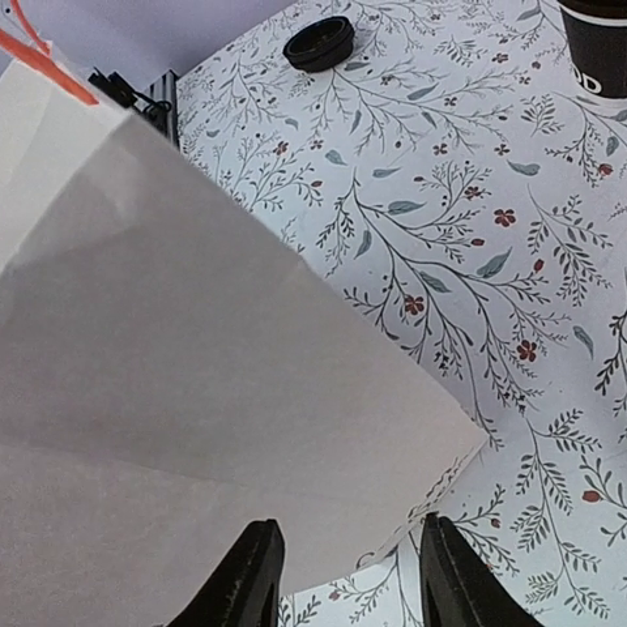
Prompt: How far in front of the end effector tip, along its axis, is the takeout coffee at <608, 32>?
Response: 23.2 centimetres forward.

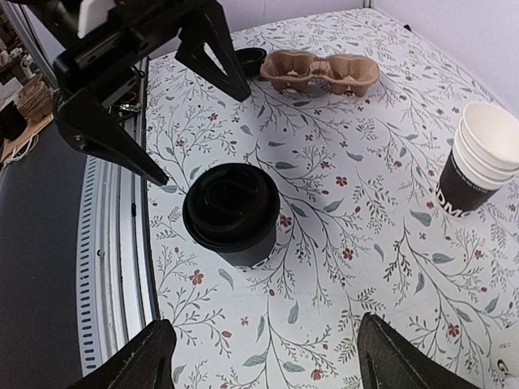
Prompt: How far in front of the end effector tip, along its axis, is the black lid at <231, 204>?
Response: 14.5 centimetres forward.

